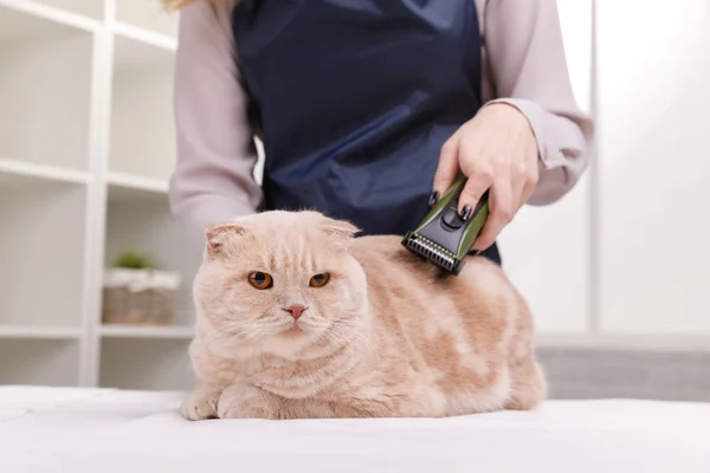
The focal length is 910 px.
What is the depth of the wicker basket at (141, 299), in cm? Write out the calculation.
Edge pixels: (103, 295), (176, 295)
Real size: about 18.4 cm
Size in the image = 176 - 103 = 73 px
Distance from the camera = focal length * real size / size in the image = 910 * 18.4 / 73 = 229.4 cm
